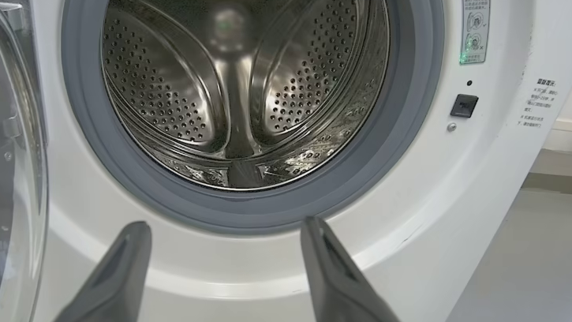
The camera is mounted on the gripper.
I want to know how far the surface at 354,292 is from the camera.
8.4 cm
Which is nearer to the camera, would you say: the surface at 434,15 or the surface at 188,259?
the surface at 434,15
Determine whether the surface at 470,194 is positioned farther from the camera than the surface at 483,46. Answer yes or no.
yes
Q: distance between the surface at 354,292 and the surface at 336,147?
36.2 cm
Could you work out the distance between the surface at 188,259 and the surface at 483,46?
33.5 cm
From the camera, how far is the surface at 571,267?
97.9 cm
